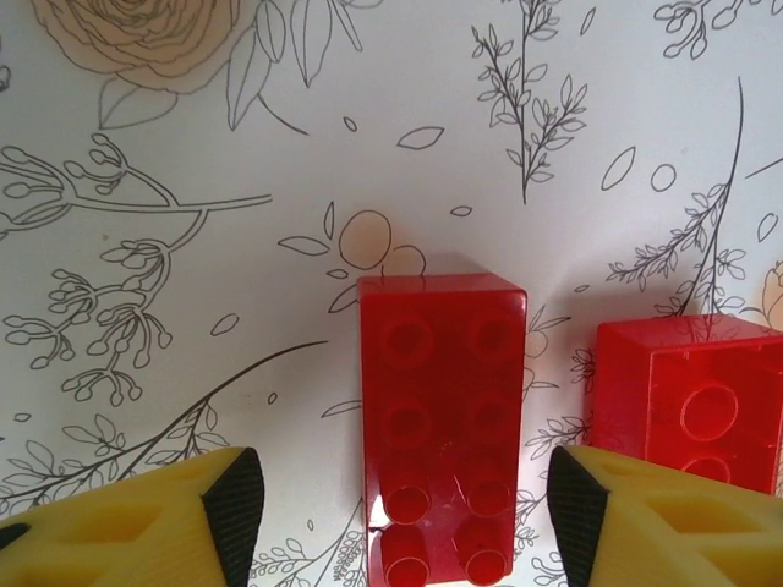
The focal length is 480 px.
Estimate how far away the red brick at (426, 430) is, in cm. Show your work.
Physical size ≈ 3.1 cm
Edges: (364, 432), (519, 428)
Apparent size = √((519 − 364)² + (432 − 428)²) = 155 px
Distance from the camera = focal length × physical size / apparent size = 480 × 3.1 / 155 = 9.6 cm
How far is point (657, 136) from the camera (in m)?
0.105
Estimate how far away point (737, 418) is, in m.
0.097
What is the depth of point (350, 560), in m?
0.119
